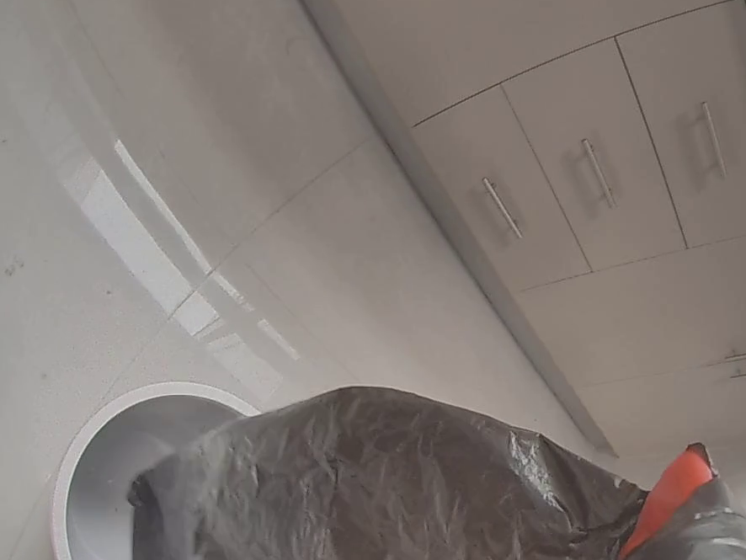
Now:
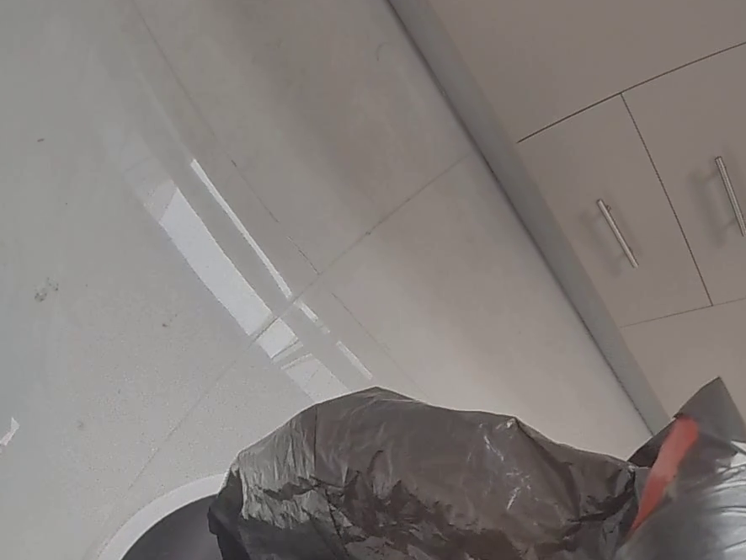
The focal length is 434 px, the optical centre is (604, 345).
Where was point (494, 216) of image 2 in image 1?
[395, 194]
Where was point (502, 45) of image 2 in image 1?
[397, 41]
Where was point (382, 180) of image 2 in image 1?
[290, 165]
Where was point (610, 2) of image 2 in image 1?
[489, 4]
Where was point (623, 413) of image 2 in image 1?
[523, 375]
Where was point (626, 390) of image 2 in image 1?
[526, 353]
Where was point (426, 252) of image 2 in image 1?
[329, 228]
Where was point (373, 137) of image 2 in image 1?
[282, 127]
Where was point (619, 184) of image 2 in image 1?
[502, 164]
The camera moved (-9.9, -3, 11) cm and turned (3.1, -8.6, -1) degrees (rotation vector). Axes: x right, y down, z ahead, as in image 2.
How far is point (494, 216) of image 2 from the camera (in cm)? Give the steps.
Same point in image 1: (395, 194)
Lens distortion: too large to triangulate
Estimated depth ≈ 84.5 cm
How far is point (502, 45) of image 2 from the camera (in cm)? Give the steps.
Same point in image 1: (397, 41)
Lens distortion: too large to triangulate
Estimated depth ≈ 62.8 cm
